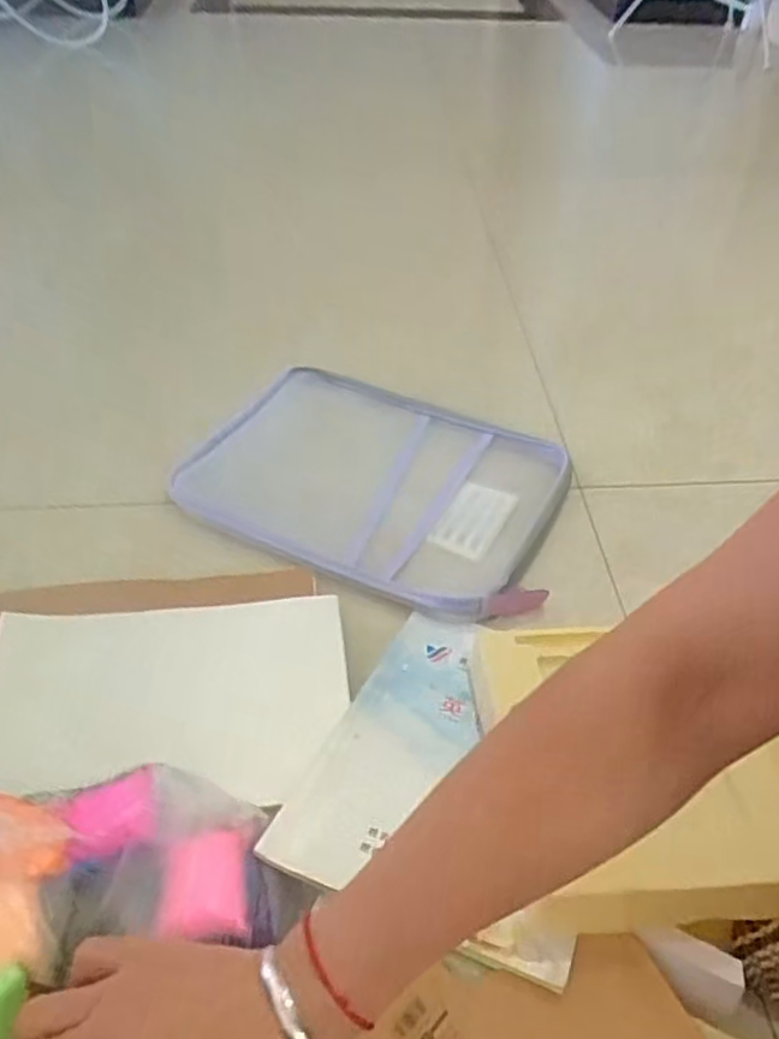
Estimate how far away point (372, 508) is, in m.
0.705
